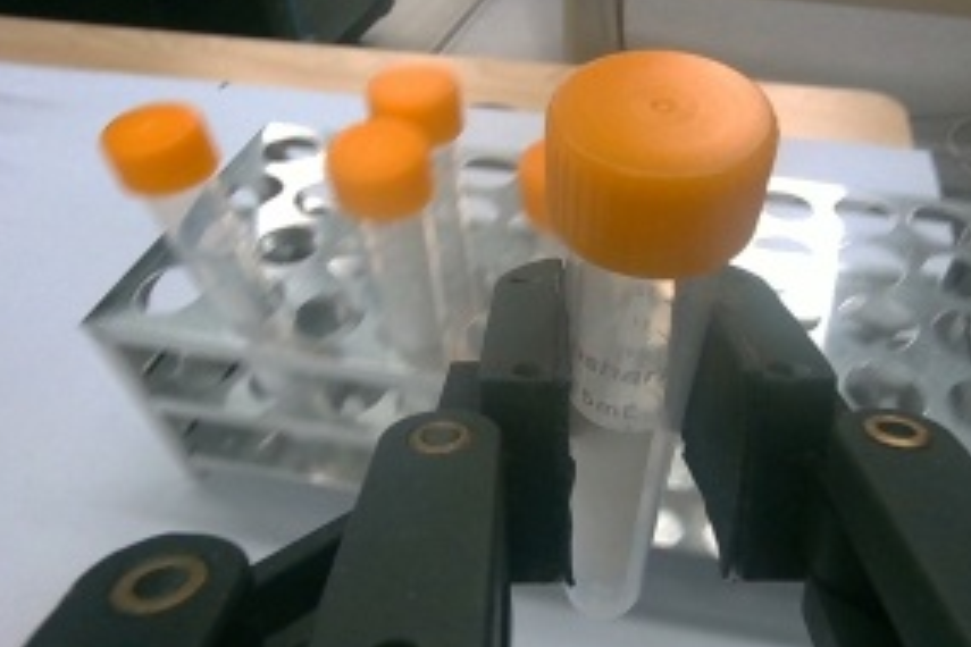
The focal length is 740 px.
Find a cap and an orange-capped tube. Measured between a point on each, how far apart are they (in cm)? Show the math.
Cap: at (158, 148), depth ≈ 15.1 cm
Orange-capped tube: at (379, 151), depth ≈ 14.5 cm
Gap in the image plane ≈ 4.7 cm
Depth gap = 15.1 − 14.5 = 0.6 cm
Distance = √(gap in the image plane² + depth gap²) = √(4.7² + 0.6²) = 4.7 cm
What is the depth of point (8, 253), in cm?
32.8
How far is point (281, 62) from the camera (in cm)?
50.1
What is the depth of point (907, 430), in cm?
7.5
